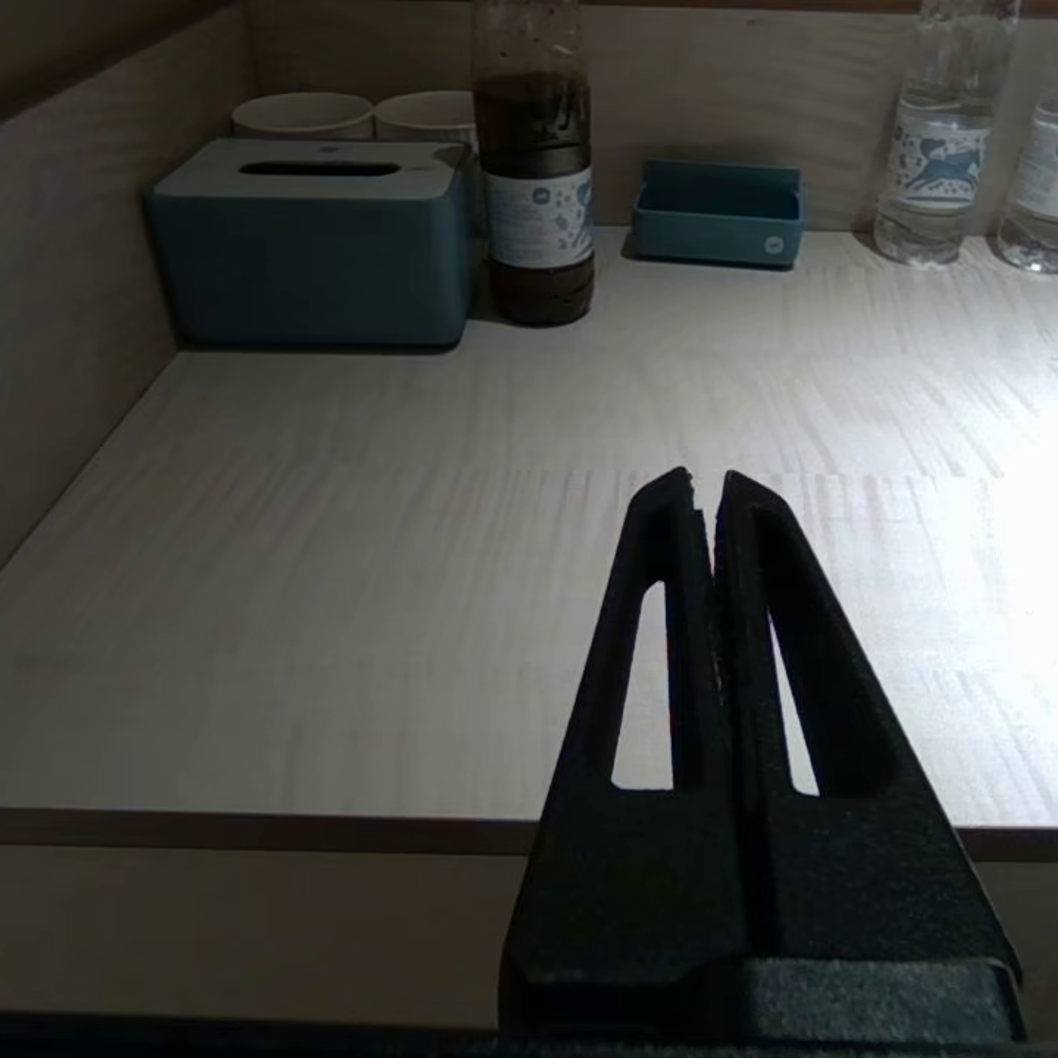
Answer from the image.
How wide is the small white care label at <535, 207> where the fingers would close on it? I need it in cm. 6.0cm.
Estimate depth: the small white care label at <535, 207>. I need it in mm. 539mm.
